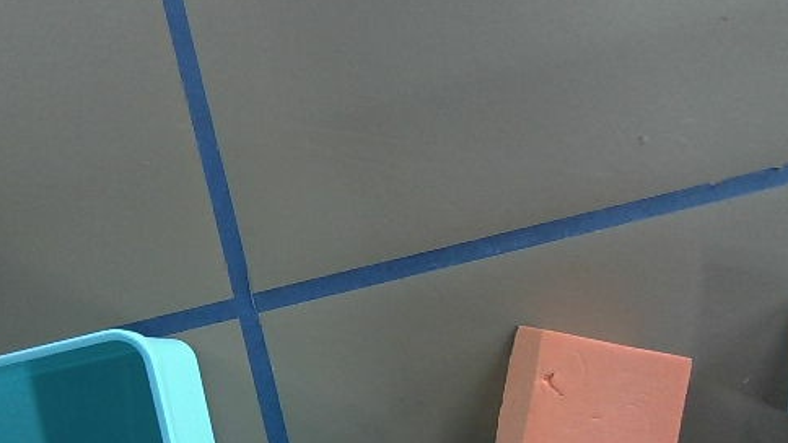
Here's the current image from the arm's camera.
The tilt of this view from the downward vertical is 6 degrees.
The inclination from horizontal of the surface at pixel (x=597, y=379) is 1 degree.
